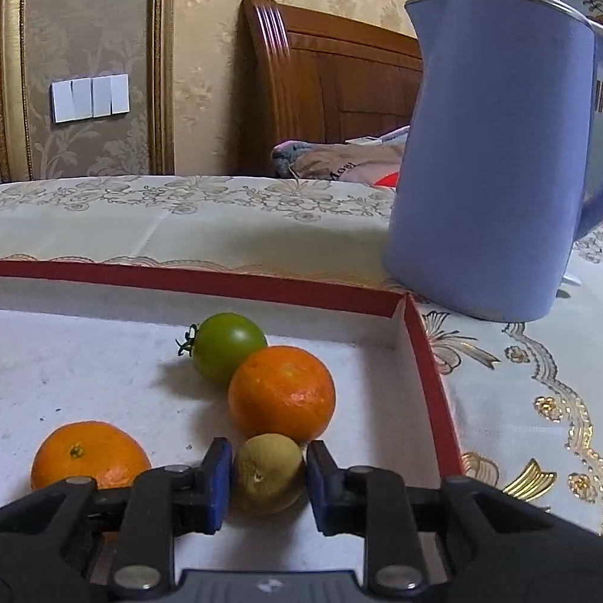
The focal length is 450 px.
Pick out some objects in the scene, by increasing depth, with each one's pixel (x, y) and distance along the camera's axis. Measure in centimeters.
green tomato: [216, 347], 19.5 cm
white light switch: [81, 88], 75.2 cm
white light switch: [63, 110], 75.5 cm
white light switch: [101, 85], 77.9 cm
white light switch: [120, 104], 82.8 cm
folded clothing: [367, 161], 95.9 cm

